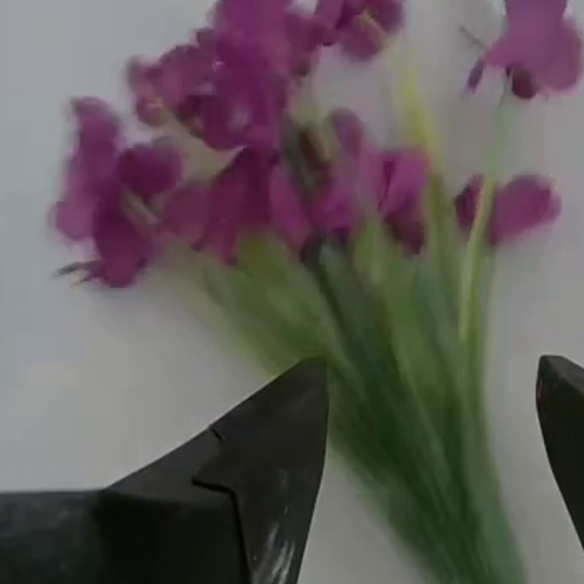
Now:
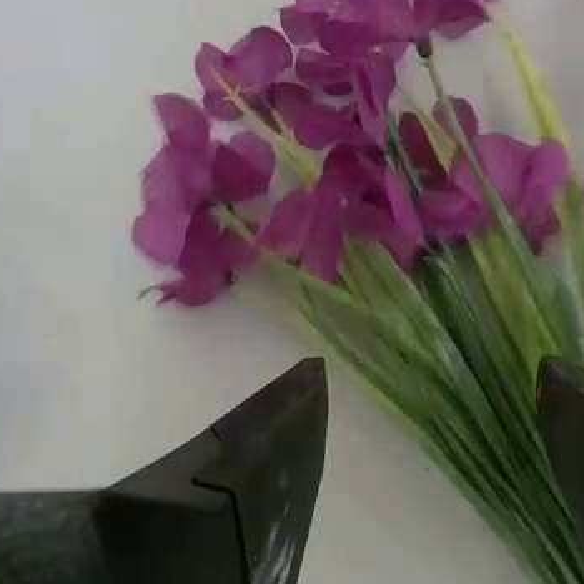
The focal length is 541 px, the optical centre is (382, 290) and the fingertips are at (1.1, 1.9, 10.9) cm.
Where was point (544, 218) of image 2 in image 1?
[409, 217]
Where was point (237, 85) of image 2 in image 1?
[161, 95]
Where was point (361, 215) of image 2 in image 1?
[260, 208]
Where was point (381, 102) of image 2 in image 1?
[275, 113]
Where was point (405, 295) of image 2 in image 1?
[297, 279]
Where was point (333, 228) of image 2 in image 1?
[233, 218]
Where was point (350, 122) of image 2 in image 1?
[245, 134]
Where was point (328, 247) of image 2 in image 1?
[227, 233]
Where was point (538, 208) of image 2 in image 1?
[403, 208]
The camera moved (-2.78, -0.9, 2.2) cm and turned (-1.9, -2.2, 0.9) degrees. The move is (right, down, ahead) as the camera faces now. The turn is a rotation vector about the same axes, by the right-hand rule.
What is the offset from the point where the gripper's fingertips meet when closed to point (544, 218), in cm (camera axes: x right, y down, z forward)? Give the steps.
In image 1: (409, 217)
Lens distortion: small
Corrected for the turn = (409, 217) rotated by (1.9, 2.2, -0.9) degrees = (429, 198)
Parallax in x = 429 - 544 = -115 px
Pixels from centre = 429 - 382 = 47 px
Depth = (focal length * move right - pixels from centre * move ahead) / parallax = (541 * (-2.78) - 47 * 2.2) / (-115) = (-1503.98 - 103.4) / (-115) = -1607.38 / (-115) = 14.0 cm
Right of the camera = (x - centre x) * depth / focal length = (544 - 382) * 14.0 / 541 = 4.2 cm
Down from the camera = (y - centre y) * depth / focal length = (218 - 290) * 14.0 / 541 = -1.9 cm
Offset = (right, down, depth) - fingertips = (4.2, -1.9, 14.0) - (1.1, 1.9, 10.9) = (3.1, -3.8, 3.1) cm
Between the fingers? no
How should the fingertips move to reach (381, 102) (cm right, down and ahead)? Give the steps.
In image 1: (275, 113)
Lens distortion: small
Corrected for the turn = (275, 113) rotated by (1.9, 2.2, -0.9) degrees = (292, 96)
Parallax in x = 292 - 381 = -89 px
Pixels from centre = 292 - 382 = -90 px
Depth = (focal length * move right - pixels from centre * move ahead) / parallax = (541 * (-2.78) - (-90) * 2.2) / (-89) = (-1503.98 - (-198)) / (-89) = -1305.98 / (-89) = 14.7 cm
Right of the camera = (x - centre x) * depth / focal length = (381 - 382) * 14.7 / 541 = 0.0 cm
Down from the camera = (y - centre y) * depth / focal length = (102 - 290) * 14.7 / 541 = -5.1 cm
Offset = (right, down, depth) - fingertips = (0.0, -5.1, 14.7) - (1.1, 1.9, 10.9) = (-1.1, -7.0, 3.8) cm
Between the fingers? no
